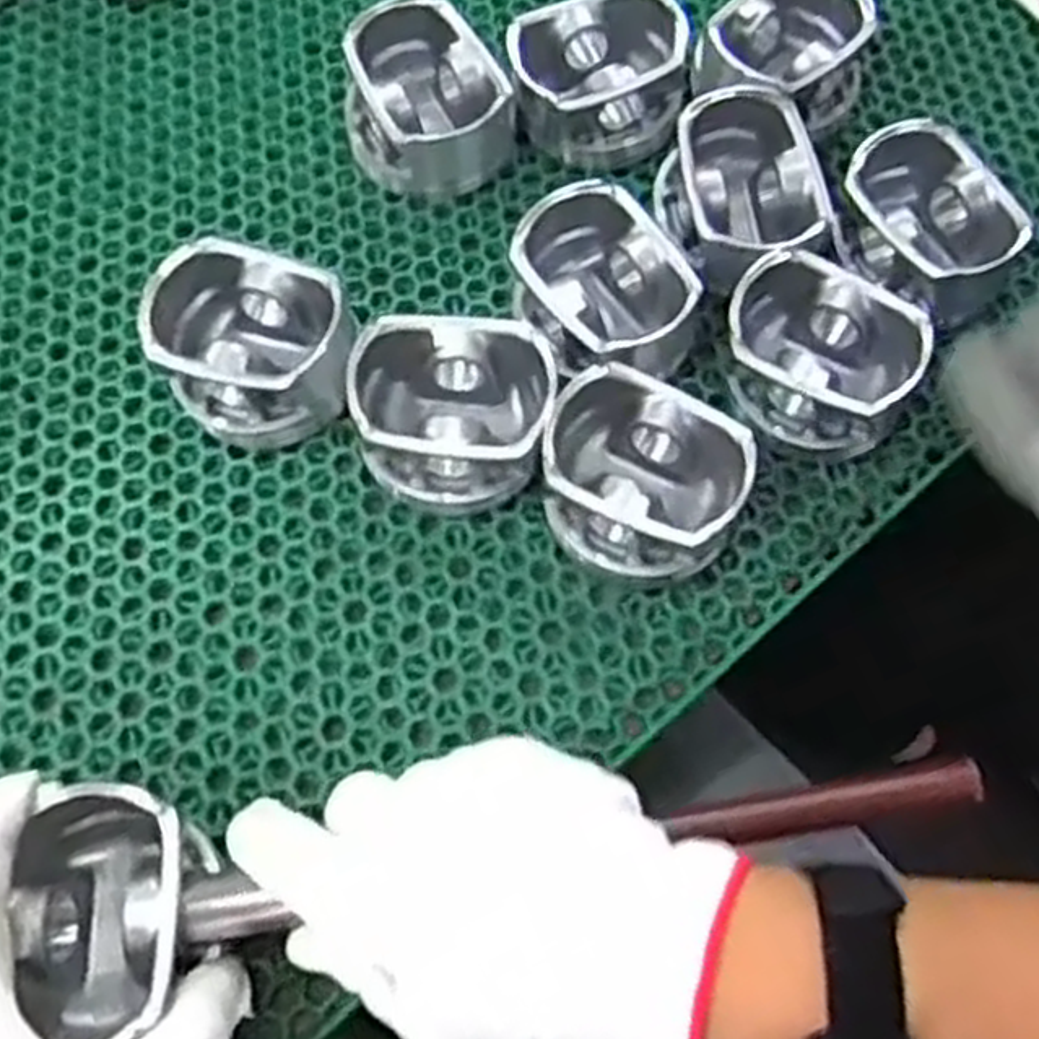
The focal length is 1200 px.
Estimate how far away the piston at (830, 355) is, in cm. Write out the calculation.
Edge pixels: (731, 298), (914, 396)
Real span ≈ 8.2 cm
Span in pixels = sqrt((914 - 731)^2 + (396 - 298)^2) = 208 px
Depth = focal length * real span / span in pixels = 1200 * 8.2 / 208 = 47.3 cm
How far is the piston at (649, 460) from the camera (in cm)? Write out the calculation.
Edge pixels: (632, 369), (634, 584)
Real span ≈ 8.1 cm
Span in pixels = sqrt((634 - 632)^2 + (584 - 369)^2) = 215 px
Depth = focal length * real span / span in pixels = 1200 * 8.1 / 215 = 45.2 cm
